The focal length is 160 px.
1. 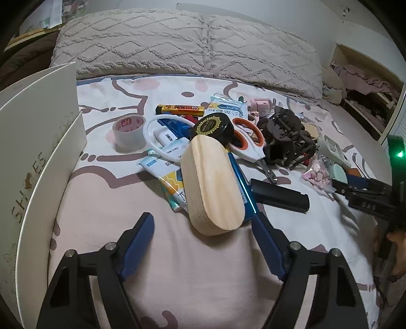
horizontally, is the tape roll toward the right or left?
left
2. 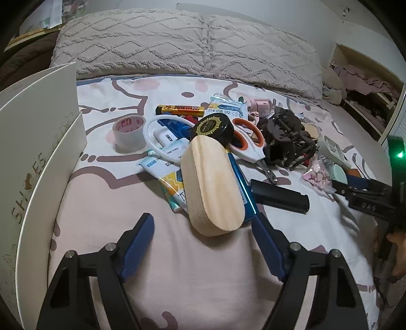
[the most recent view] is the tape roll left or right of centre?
left
